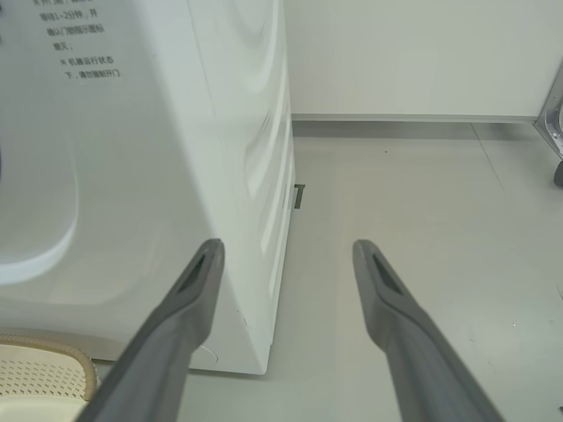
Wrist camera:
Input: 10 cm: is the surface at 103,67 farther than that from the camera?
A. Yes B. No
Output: A
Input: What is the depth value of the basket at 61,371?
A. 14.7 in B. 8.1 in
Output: A
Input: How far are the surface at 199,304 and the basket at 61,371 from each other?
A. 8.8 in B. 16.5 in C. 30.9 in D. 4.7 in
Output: B
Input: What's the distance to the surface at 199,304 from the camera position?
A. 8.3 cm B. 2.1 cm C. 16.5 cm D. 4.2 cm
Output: A
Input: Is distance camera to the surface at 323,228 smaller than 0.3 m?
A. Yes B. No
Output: B
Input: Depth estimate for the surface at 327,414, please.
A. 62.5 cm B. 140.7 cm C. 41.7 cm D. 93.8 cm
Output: C
